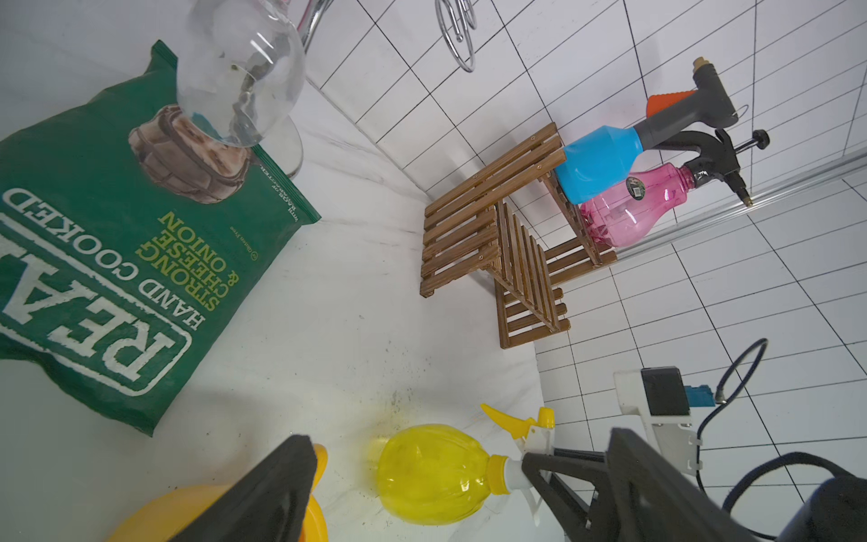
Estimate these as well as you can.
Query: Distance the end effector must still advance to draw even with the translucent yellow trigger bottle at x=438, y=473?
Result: 10.8 centimetres
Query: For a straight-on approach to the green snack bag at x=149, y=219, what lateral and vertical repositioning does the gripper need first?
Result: 21.8 centimetres left; 2.1 centimetres up
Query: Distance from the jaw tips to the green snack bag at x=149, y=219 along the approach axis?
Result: 15.1 centimetres
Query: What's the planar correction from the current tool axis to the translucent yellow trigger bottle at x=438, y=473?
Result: 1.0 centimetres left; 19.1 centimetres down
